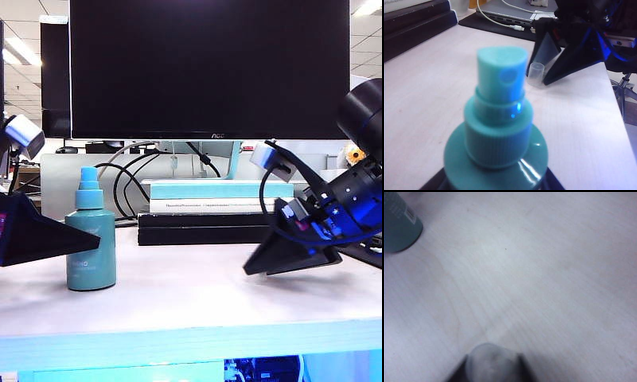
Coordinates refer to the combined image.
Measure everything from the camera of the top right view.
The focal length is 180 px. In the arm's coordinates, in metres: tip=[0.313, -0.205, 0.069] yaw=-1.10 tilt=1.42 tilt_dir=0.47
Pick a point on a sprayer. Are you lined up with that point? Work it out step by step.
Sprayer: pixel (496, 158)
Spot straight below the gripper: (496, 167)
Offset right in the picture ≈ 0.001 m
Offset up in the picture ≈ -0.013 m (as if seen from straight overhead; perspective puts the point's pixel above the landing spot)
Picture right, in the arm's axes = (cos(yaw), sin(yaw)) = (cos(-1.10), sin(-1.10)) = (0.454, -0.891)
Picture up, in the arm's axes = (-sin(yaw), cos(yaw)) = (0.891, 0.454)
Move = offset right × picture right + offset up × picture up = 0.001 × (0.454, -0.891) + (-0.013) × (0.891, 0.454) = (-0.011, -0.007) m
Goal = tip + move = (0.313, -0.205) + (-0.011, -0.007) = (0.302, -0.212) m
Distance to move = √((-0.011)² + (-0.007)²) = 0.013 m
Lined up (within 0.02 m)? 0.013 < 0.02, so yes
